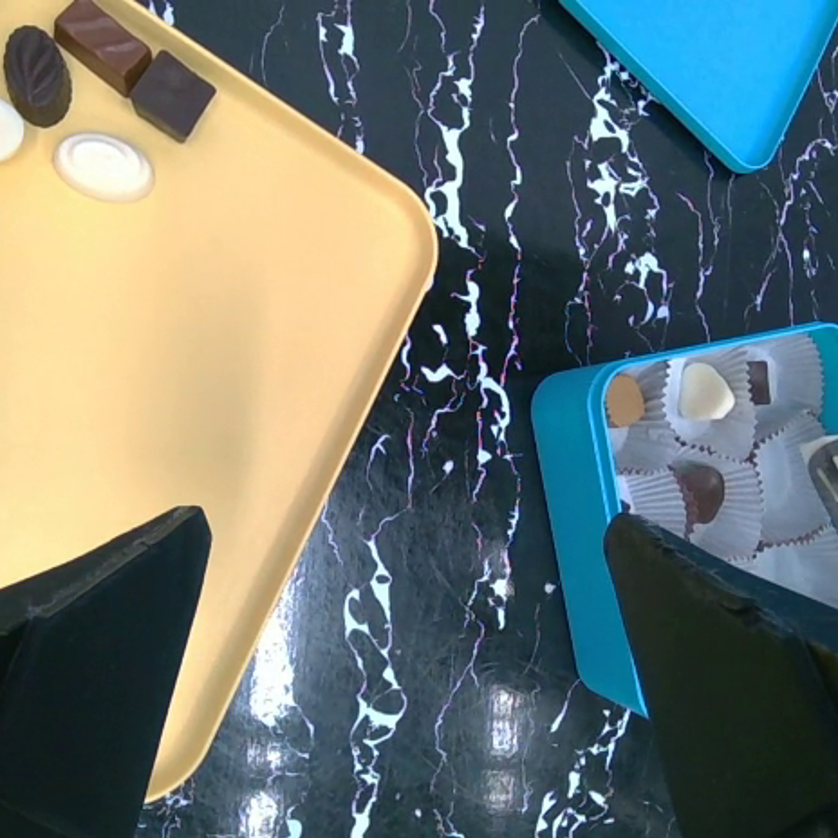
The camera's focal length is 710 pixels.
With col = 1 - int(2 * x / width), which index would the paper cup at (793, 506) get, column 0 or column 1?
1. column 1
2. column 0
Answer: 2
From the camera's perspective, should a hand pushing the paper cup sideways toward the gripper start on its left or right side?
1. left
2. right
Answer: 2
